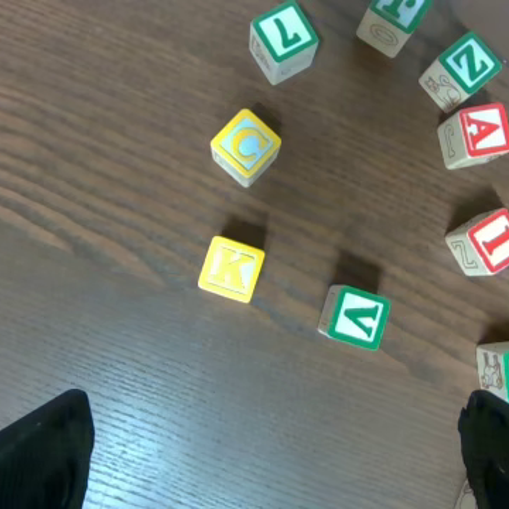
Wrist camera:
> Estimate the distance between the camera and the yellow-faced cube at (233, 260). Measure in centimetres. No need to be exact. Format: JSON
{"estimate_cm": 25}
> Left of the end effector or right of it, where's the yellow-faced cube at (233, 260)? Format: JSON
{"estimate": "left"}
